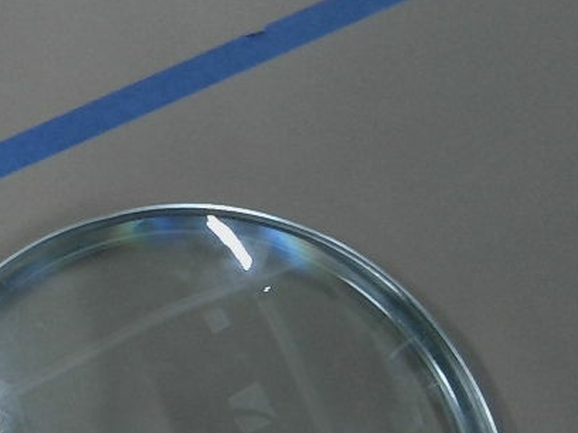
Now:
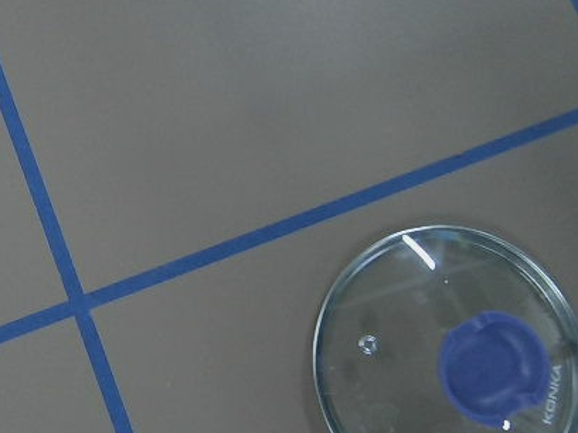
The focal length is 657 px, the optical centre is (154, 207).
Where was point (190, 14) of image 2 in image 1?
out of view
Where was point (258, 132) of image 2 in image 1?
out of view
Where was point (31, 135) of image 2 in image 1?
out of view
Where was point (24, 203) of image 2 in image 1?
out of view
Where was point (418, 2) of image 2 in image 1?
out of view
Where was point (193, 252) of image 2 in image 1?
out of view
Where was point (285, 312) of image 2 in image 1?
out of view
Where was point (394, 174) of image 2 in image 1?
[112, 89]
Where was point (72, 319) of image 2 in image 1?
out of view
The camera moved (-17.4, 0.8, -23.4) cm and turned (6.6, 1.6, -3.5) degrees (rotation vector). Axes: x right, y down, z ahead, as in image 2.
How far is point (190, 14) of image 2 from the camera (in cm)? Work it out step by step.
In image 1: out of view, so can't triangulate
Estimated depth ~ 44.7 cm
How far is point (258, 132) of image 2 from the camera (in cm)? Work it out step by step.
In image 1: out of view, so can't triangulate
Estimated depth ~ 43.2 cm
